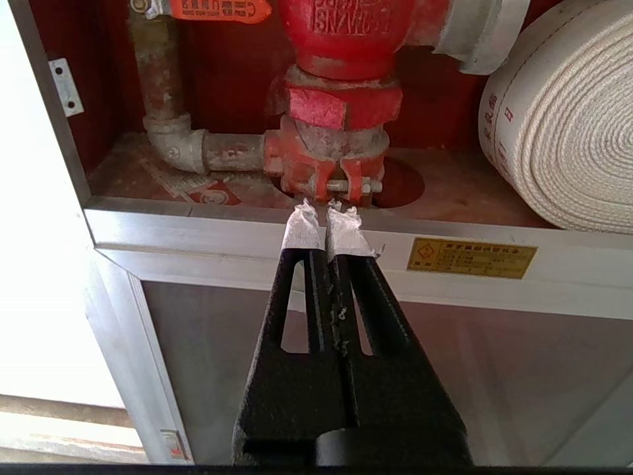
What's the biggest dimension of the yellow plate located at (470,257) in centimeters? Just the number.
9.3
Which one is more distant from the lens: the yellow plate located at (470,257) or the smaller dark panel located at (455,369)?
smaller dark panel
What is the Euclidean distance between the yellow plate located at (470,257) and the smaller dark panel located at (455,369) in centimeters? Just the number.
15.3
